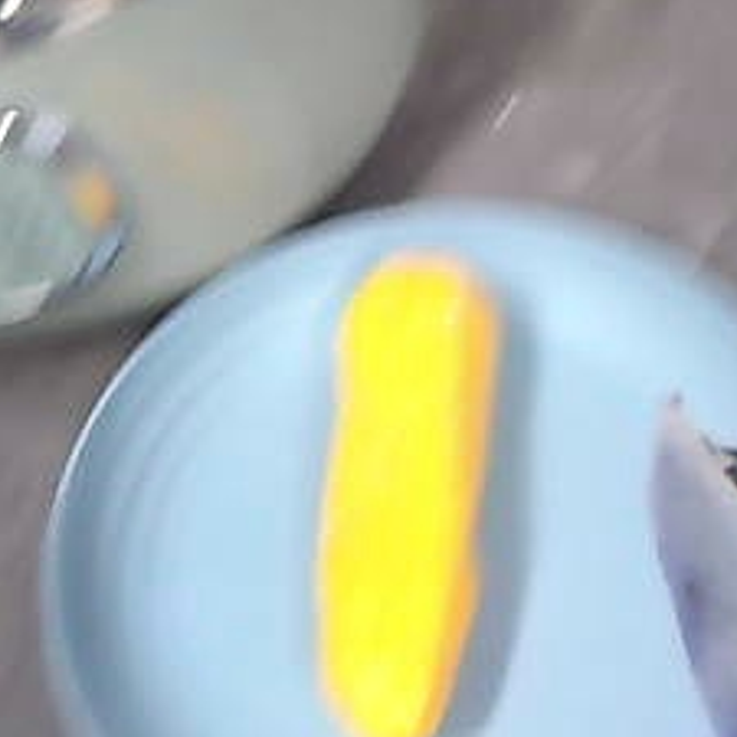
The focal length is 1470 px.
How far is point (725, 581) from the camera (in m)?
0.119
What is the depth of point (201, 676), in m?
0.377
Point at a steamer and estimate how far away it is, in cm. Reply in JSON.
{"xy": [83, 34], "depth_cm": 36.1}
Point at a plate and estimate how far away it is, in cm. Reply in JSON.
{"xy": [194, 666], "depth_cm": 37.8}
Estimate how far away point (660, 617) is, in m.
0.357
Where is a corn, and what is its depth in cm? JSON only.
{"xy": [404, 499], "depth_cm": 35.7}
